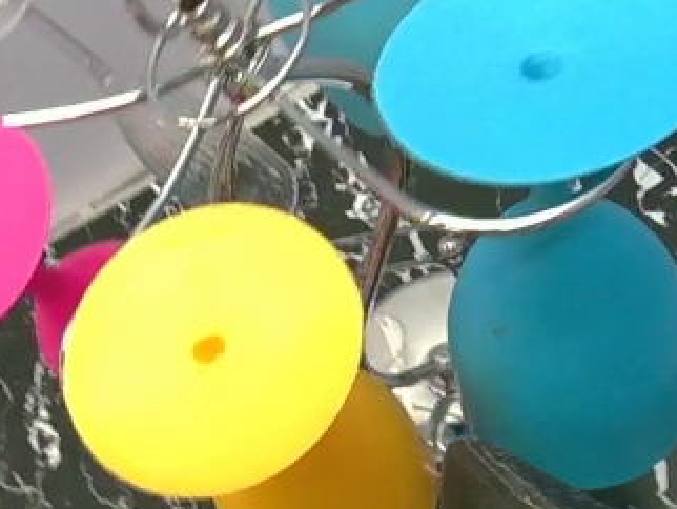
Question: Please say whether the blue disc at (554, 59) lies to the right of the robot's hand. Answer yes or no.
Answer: Yes

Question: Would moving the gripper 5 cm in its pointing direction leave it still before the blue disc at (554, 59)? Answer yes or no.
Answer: Yes

